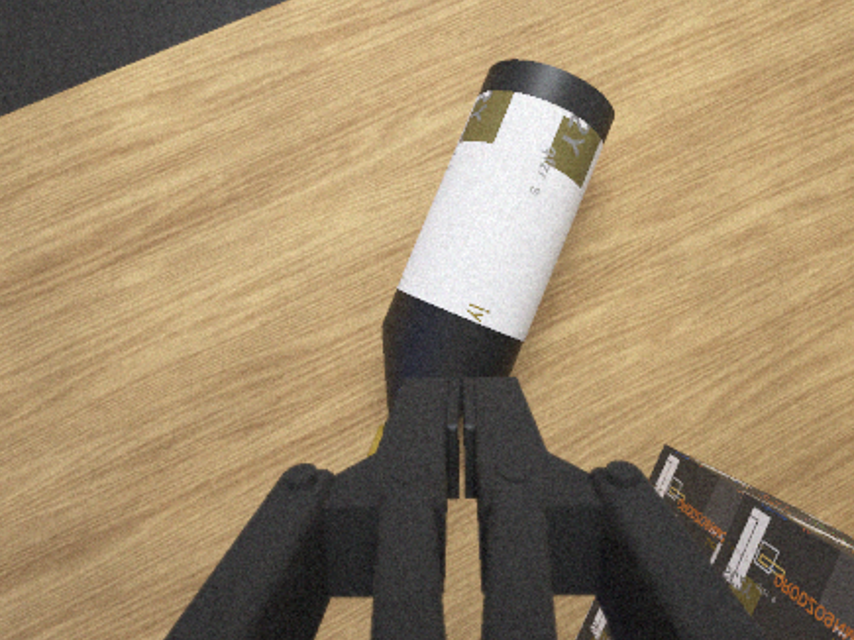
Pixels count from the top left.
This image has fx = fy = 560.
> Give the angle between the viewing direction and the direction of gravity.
around 6 degrees
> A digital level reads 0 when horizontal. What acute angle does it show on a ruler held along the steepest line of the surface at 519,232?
around 10 degrees
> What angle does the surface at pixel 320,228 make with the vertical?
around 90 degrees
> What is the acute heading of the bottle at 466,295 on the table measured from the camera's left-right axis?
around 67 degrees
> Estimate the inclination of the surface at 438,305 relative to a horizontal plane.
around 26 degrees
